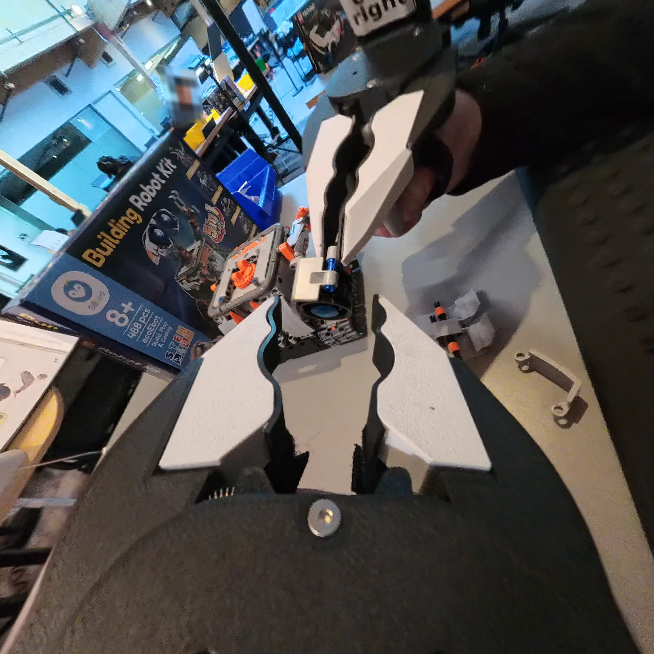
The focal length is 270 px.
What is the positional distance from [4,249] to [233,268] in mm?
7308

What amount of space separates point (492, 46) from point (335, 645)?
2443mm

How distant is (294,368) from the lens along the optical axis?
1.091ft

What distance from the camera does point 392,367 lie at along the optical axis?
8.8 centimetres

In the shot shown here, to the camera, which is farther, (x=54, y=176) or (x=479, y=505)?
(x=54, y=176)

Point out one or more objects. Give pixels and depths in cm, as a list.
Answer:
- white table [442,247]: 29.9 cm
- dark blue kit box [141,254]: 33.6 cm
- grey brick-built robot model [318,304]: 15.1 cm
- blue pin [331,265]: 14.0 cm
- grey curved bracket [561,410]: 16.9 cm

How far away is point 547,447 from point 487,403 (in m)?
0.145

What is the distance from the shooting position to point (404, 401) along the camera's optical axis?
0.076 metres

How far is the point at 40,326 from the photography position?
10.68 inches

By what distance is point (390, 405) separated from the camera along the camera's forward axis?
75 mm

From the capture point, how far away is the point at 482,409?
0.243 ft

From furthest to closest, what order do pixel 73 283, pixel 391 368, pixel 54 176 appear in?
pixel 54 176 → pixel 73 283 → pixel 391 368

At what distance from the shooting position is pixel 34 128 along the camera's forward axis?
15.199ft

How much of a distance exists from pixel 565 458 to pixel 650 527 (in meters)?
0.039

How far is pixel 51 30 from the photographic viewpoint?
4202mm

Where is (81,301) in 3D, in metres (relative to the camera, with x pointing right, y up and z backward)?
(-0.249, 0.025, -0.278)

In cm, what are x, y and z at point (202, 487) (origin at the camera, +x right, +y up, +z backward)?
(-2.6, -3.4, -5.7)
